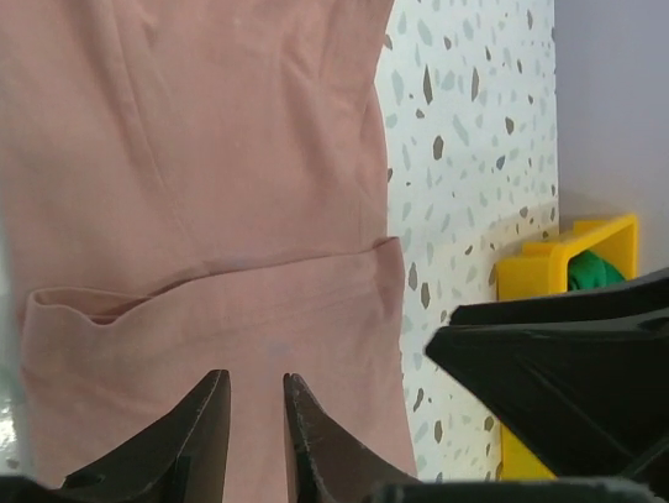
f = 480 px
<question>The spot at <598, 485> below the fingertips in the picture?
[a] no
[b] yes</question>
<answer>b</answer>
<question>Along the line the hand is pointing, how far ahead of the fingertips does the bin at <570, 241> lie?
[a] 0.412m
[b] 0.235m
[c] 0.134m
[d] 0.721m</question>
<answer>b</answer>
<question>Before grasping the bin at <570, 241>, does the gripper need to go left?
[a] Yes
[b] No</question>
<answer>b</answer>
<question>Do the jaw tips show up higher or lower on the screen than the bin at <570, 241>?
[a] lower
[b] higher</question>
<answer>a</answer>
